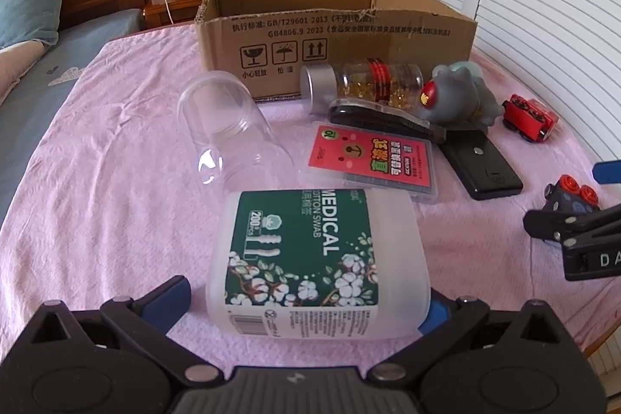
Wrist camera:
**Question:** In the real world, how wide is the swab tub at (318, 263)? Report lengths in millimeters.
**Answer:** 81

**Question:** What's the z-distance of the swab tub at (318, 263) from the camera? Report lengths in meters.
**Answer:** 0.113

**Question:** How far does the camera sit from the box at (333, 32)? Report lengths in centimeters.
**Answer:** 21.9

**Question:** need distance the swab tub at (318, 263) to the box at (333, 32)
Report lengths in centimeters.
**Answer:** 18.8

